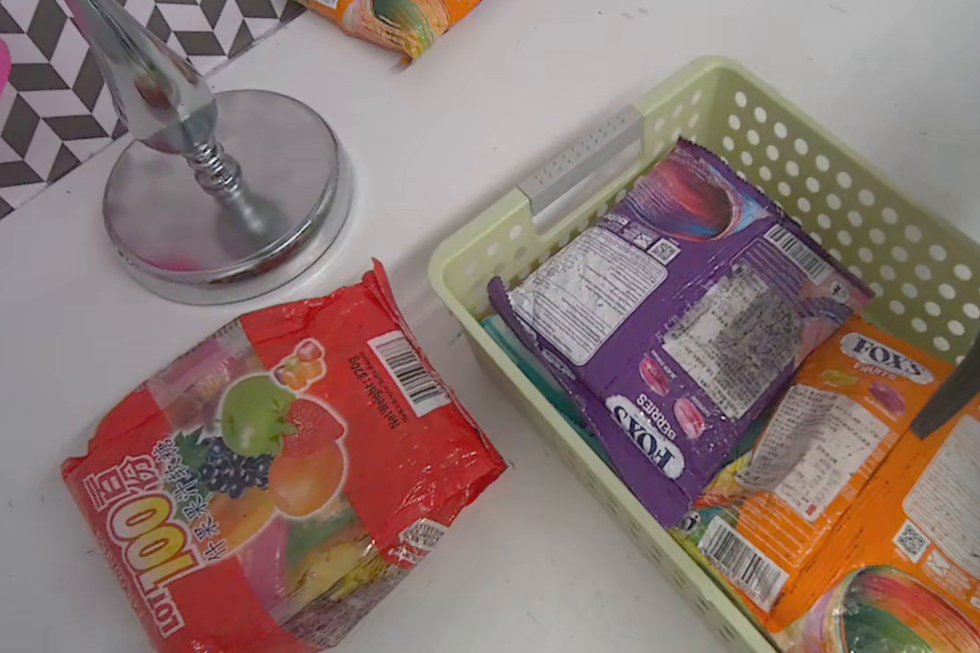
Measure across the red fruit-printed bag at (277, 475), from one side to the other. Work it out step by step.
Real span ≈ 14.7 cm
Edges: (196, 345), (364, 613)
Apparent span = √((364 - 196)² + (613 - 345)²) = 316 px
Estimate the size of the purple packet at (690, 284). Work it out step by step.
Real span ≈ 14.7 cm
Edges: (579, 407), (768, 199)
Apparent span = √((768 - 579)² + (407 - 199)²) = 281 px
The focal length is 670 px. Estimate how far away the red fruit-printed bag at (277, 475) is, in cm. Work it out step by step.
Depth = focal length · real span / apparent span = 670 · 14.7 / 316 = 31.2 cm
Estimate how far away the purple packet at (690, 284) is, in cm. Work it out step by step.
Depth = focal length · real span / apparent span = 670 · 14.7 / 281 = 35.0 cm
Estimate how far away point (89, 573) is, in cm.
34.3
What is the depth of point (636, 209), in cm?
35.2
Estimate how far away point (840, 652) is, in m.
0.267
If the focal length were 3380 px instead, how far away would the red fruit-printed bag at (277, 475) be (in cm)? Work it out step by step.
Depth = focal length · real span / apparent span = 3380 · 14.7 / 316 = 157.2 cm
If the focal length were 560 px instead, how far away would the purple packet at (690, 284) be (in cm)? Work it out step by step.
Depth = focal length · real span / apparent span = 560 · 14.7 / 281 = 29.3 cm
